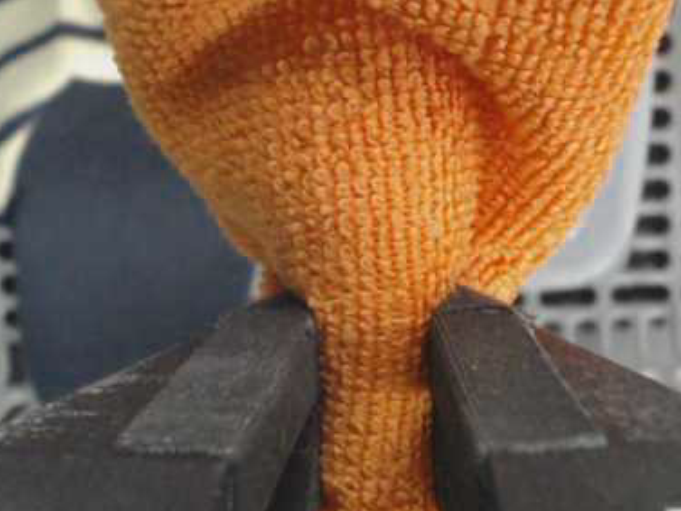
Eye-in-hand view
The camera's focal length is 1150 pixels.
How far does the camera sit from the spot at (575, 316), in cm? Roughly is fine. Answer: The camera is 46 cm from the spot at (575, 316).
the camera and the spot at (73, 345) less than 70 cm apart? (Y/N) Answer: Y
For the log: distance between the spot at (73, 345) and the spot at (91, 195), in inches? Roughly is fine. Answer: Somewhere around 2 in.
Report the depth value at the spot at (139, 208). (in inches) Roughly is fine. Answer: Maybe 14 in.
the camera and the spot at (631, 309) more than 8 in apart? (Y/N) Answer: Y
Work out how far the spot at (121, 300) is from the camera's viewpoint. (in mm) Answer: 358 mm from the camera.
